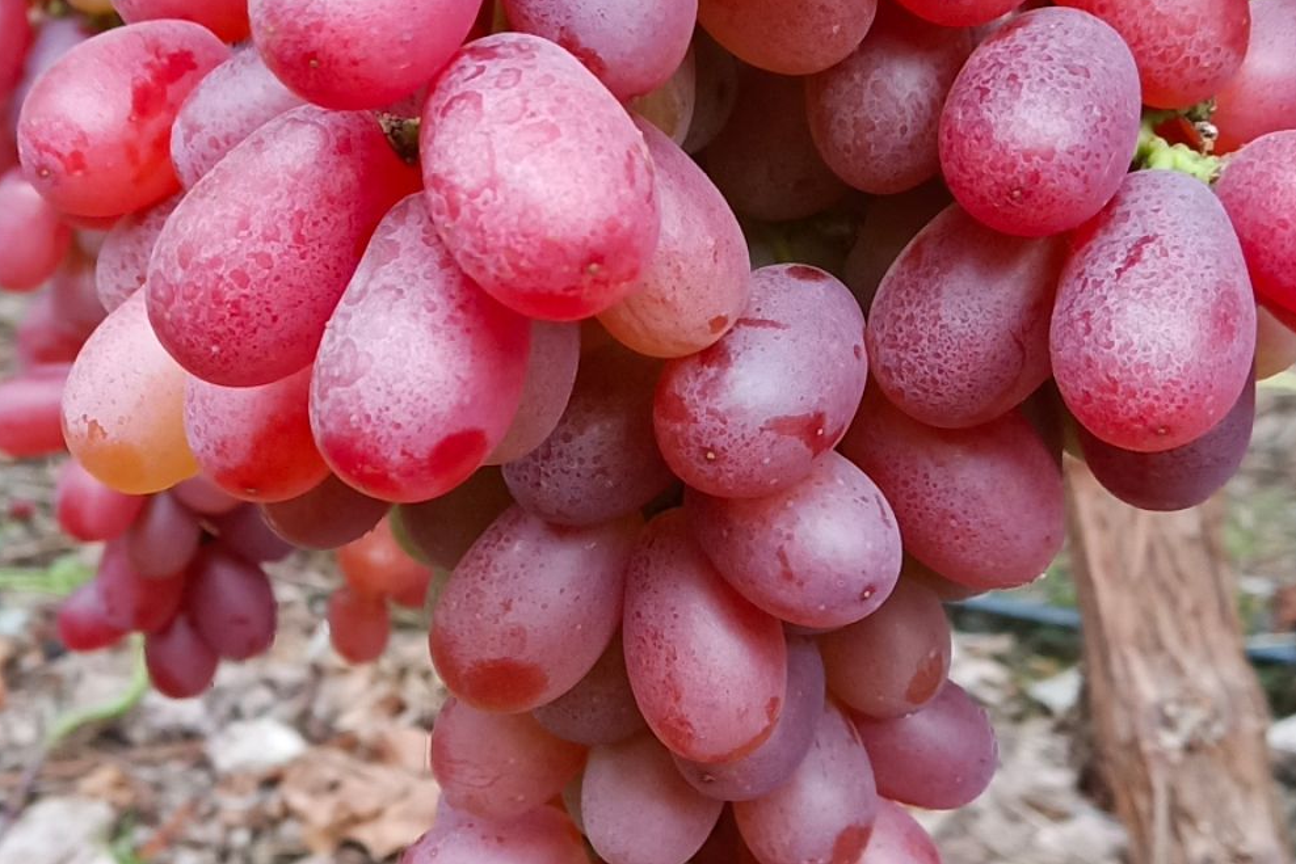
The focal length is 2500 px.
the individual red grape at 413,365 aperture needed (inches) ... 0.8
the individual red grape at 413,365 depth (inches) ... 9.0
